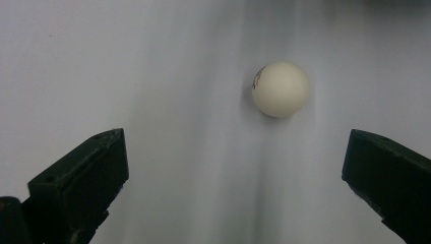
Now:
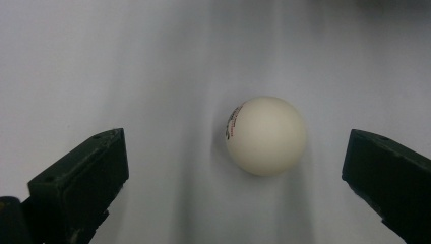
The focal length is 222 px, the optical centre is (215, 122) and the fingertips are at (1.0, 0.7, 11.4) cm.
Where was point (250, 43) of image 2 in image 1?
[275, 28]
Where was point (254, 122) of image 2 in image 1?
[274, 78]
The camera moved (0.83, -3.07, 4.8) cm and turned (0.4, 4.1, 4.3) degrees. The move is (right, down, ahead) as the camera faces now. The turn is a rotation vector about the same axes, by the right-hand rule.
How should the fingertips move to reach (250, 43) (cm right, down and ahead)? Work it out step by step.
Same point in image 1: (275, 28)
Lens distortion: small
Without the rotation = (275, 28) rotated by (-0.4, -4.1, -4.3) degrees = (251, 28)
Shift in y = 28 - 43 = -15 px
Pixels from centre = 28 - 122 = -94 px
Depth = (focal length × move down - pixels from centre × move ahead) / shift = (222 × (-3.07) - (-94) × 4.8) / (-15) = (-681.54 - (-451.2)) / (-15) = -230.34 / (-15) = 15.4 cm
Right of the camera = (x - centre x) × depth / focal length = (250 - 215) × 15.4 / 222 = 2.4 cm
Down from the camera = (y - centre y) × depth / focal length = (43 - 122) × 15.4 / 222 = -5.5 cm
Offset = (right, down, depth) - fingertips = (2.4, -5.5, 15.4) - (1.0, 0.7, 11.4) = (1.4, -6.2, 4.0) cm
Between the fingers? no
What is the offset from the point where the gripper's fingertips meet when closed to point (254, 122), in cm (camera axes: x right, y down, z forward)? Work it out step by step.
Same point in image 1: (274, 78)
Lens distortion: small
Without the rotation = (274, 78) rotated by (-0.4, -4.1, -4.3) degrees = (254, 77)
Shift in y = 77 - 122 = -45 px
Pixels from centre = 77 - 122 = -45 px
Depth = (focal length × move down - pixels from centre × move ahead) / shift = (222 × (-3.07) - (-45) × 4.8) / (-45) = (-681.54 - (-216)) / (-45) = -465.54 / (-45) = 10.3 cm
Right of the camera = (x - centre x) × depth / focal length = (254 - 215) × 10.3 / 222 = 1.8 cm
Down from the camera = (y - centre y) × depth / focal length = (122 - 122) × 10.3 / 222 = 0.0 cm
Offset = (right, down, depth) - fingertips = (1.8, 0.0, 10.3) - (1.0, 0.7, 11.4) = (0.8, -0.7, -1.1) cm
Between the fingers? yes
